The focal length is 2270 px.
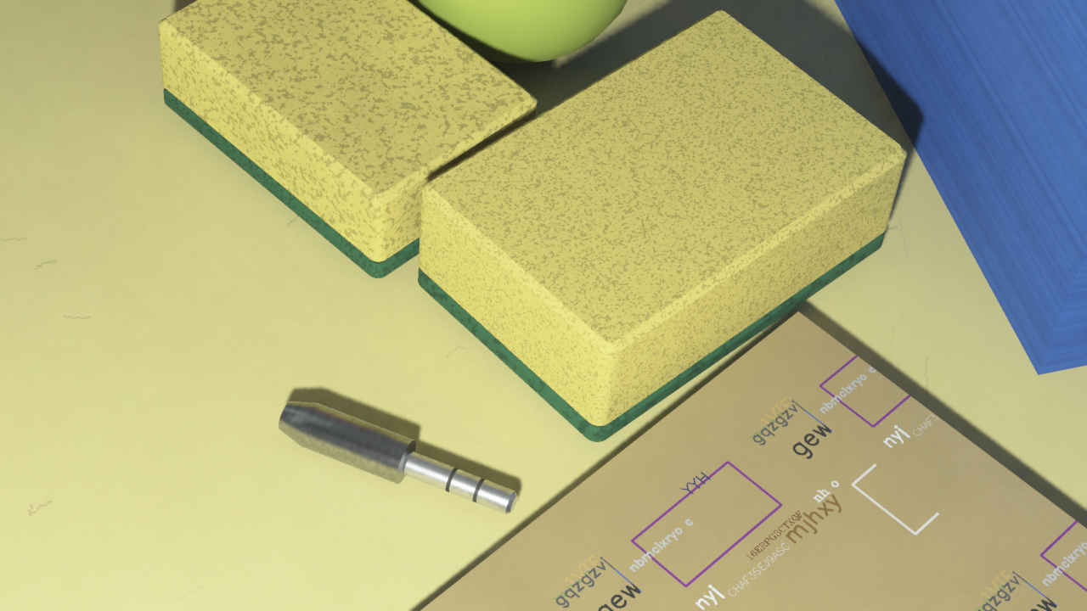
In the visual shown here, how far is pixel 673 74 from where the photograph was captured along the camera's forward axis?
0.629 meters

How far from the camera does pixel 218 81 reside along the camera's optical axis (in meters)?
0.629

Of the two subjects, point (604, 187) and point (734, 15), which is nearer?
point (604, 187)

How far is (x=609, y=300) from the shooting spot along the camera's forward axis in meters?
0.574

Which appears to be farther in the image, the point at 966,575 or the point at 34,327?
the point at 34,327

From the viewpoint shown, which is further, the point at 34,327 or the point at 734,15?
the point at 734,15

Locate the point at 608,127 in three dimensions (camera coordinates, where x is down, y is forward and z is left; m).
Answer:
(-0.048, 0.613, -0.018)

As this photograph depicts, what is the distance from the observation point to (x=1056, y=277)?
23.56 inches

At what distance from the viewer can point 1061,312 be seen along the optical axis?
0.599 metres

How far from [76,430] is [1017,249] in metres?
0.256

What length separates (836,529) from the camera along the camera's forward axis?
0.570 m

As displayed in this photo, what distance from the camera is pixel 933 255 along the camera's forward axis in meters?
0.645

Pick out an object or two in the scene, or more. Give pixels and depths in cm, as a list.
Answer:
- plug (384, 453): 57.3 cm

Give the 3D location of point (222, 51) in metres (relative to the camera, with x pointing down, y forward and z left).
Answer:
(-0.071, 0.632, 0.089)

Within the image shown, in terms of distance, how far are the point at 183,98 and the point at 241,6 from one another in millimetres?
31

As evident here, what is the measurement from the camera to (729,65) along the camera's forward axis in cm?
63.2

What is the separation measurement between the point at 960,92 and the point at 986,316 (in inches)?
2.48

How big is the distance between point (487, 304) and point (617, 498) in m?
0.065
